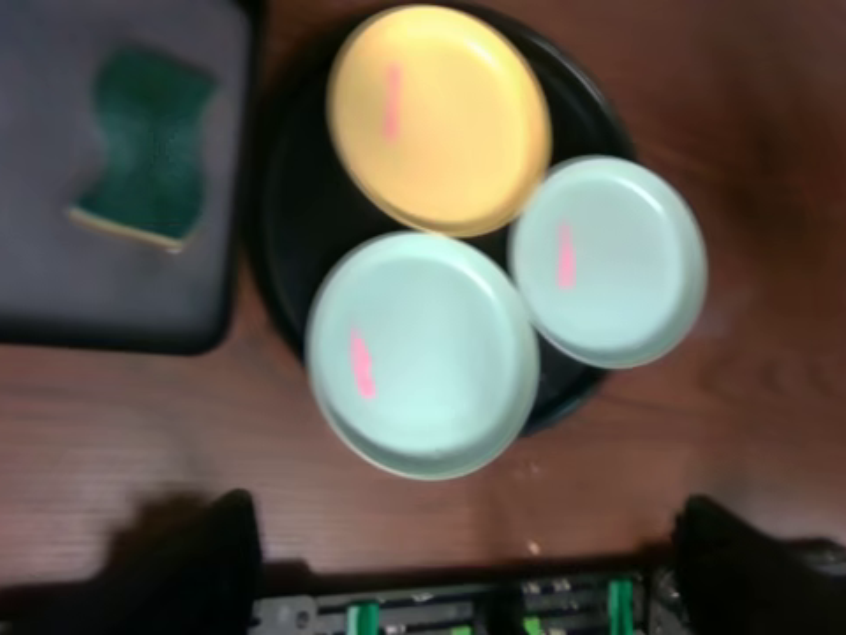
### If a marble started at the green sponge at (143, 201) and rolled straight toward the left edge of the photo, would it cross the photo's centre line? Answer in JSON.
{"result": "no"}

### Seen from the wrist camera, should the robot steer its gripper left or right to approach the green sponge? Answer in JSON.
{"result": "left"}

